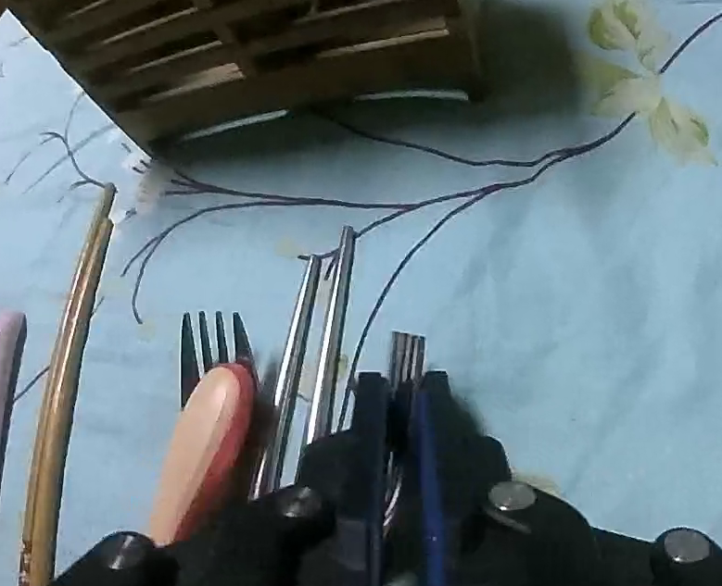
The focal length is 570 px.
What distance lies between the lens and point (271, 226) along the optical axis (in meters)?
0.18

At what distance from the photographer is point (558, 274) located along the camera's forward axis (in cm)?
13.7

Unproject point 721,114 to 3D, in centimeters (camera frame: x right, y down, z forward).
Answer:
(10.4, -5.0, 13.6)

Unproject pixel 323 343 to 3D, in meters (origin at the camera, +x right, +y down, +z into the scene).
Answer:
(-0.010, 0.014, 0.153)

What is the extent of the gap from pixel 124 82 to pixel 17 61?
263 mm

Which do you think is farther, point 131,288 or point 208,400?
point 131,288

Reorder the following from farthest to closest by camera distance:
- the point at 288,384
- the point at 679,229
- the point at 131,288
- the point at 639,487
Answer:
1. the point at 131,288
2. the point at 288,384
3. the point at 679,229
4. the point at 639,487

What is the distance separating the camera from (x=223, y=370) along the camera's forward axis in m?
0.14

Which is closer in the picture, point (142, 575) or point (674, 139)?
point (142, 575)

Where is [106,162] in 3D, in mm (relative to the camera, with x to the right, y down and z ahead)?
(-114, -56, 232)

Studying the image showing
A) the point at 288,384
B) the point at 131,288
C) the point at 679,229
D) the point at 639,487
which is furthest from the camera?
the point at 131,288

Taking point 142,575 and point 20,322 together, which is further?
point 20,322

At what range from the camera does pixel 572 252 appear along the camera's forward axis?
13.8cm

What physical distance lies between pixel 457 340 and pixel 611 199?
0.182 feet

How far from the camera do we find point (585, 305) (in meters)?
0.13

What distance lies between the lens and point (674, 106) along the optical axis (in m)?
0.14

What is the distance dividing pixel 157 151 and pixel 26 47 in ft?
0.86

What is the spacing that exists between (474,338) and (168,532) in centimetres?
9.2

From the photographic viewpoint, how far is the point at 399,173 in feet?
0.55

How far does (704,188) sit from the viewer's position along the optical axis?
0.426 ft

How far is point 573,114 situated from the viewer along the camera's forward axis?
155 mm

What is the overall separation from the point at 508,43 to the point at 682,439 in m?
0.14

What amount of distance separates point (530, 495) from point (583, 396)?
0.05m
